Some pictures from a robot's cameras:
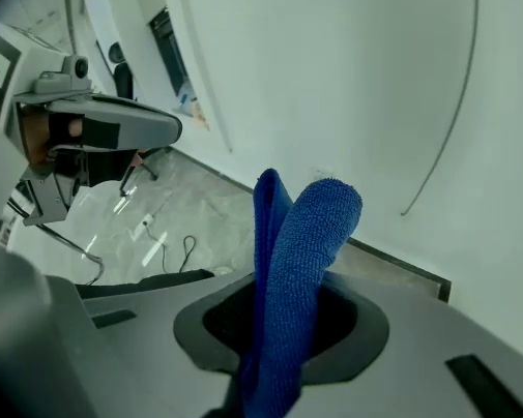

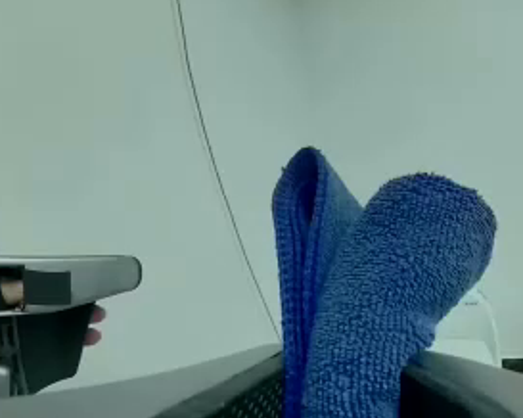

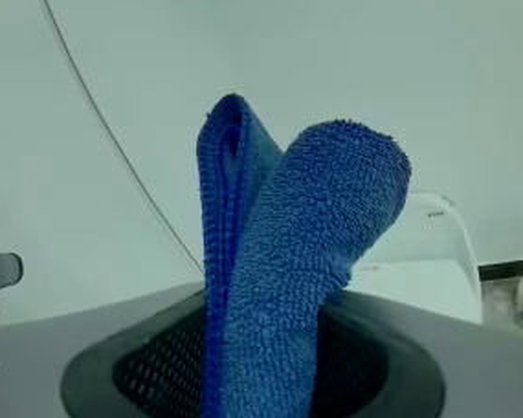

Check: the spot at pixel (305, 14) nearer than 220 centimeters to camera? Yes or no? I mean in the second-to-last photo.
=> yes
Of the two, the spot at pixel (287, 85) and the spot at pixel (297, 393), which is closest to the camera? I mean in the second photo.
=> the spot at pixel (297, 393)
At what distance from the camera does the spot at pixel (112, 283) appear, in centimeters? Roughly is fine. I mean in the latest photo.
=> 67 centimeters
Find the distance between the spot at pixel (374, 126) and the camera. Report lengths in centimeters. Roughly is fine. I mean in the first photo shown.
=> 31 centimeters
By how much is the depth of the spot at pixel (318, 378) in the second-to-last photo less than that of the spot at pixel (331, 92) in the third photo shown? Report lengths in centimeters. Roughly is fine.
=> 97 centimeters
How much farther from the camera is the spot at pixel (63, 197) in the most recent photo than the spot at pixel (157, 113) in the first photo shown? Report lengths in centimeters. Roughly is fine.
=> 48 centimeters
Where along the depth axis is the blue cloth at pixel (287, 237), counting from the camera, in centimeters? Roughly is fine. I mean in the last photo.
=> 8 centimeters
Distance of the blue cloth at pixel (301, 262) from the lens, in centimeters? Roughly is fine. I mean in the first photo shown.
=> 8 centimeters
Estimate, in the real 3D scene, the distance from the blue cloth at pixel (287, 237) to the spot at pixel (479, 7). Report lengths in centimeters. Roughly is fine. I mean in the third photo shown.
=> 117 centimeters
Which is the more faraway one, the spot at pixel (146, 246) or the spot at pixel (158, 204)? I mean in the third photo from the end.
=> the spot at pixel (158, 204)
